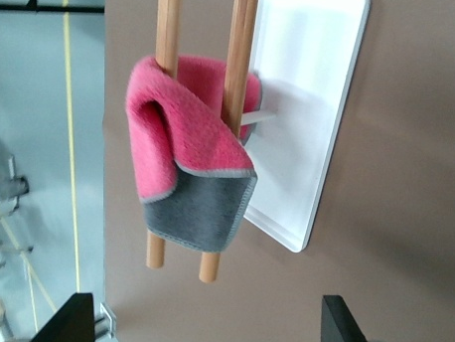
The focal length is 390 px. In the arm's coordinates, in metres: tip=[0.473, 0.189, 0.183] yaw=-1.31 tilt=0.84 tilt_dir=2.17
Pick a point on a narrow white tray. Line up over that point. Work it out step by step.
Narrow white tray: at (311, 22)
Going straight down, the gripper lands at: (404, 178)
Gap right in the picture ≈ -0.090 m
Gap up in the picture ≈ 0.111 m
Picture right, in the arm's axes = (cos(yaw), sin(yaw)) = (cos(-1.31), sin(-1.31)) = (0.258, -0.966)
Picture up, in the arm's axes = (-sin(yaw), cos(yaw)) = (0.966, 0.258)
Move = gap right × picture right + gap up × picture up = -0.090 × (0.258, -0.966) + 0.111 × (0.966, 0.258) = (0.084, 0.116) m
New position = tip + move = (0.473, 0.189) + (0.084, 0.116) = (0.557, 0.305) m
Distance to move = √(0.084² + 0.116²) = 0.143 m
Lined up before moving (within 0.02 m)? 0.143 ≥ 0.02, so no
